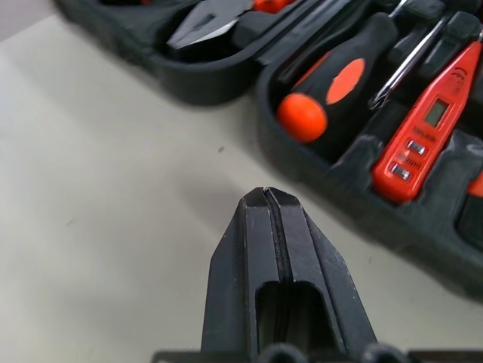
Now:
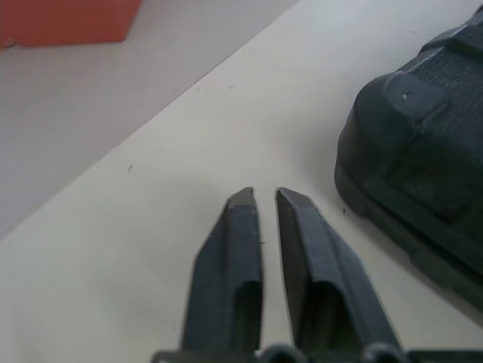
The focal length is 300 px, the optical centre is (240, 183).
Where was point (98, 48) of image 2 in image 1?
out of view
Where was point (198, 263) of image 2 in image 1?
on the gripper
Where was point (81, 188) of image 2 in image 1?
out of view
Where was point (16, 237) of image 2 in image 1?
out of view
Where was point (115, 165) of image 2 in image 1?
out of view
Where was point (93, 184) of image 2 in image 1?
out of view
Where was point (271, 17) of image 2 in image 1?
out of view
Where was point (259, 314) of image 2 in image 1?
on the gripper
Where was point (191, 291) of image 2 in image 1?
on the gripper
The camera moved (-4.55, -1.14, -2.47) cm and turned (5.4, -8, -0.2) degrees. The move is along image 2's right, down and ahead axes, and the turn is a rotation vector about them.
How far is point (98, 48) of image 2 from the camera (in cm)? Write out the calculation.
In image 1: out of view, so can't triangulate
Estimated depth ≈ 27.8 cm
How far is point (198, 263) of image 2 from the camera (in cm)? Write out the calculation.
In image 1: it moves with the camera, so can't triangulate
Estimated depth ≈ 6.6 cm
